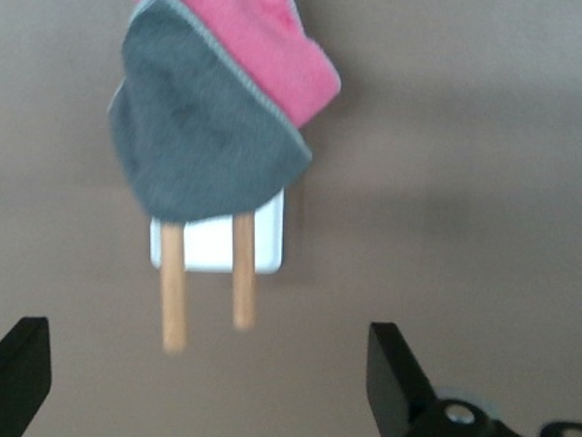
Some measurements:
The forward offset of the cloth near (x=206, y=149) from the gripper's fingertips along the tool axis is 13.5 centimetres.
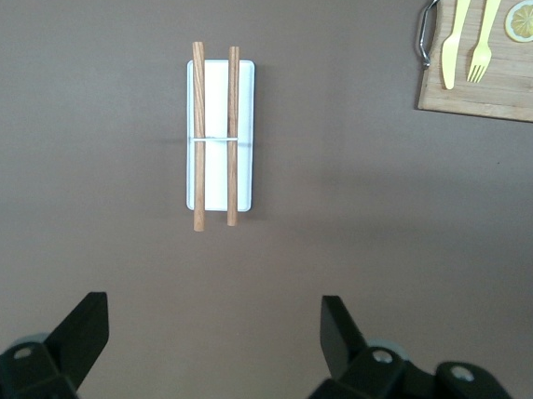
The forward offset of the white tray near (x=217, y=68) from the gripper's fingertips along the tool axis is 39.5 centimetres.
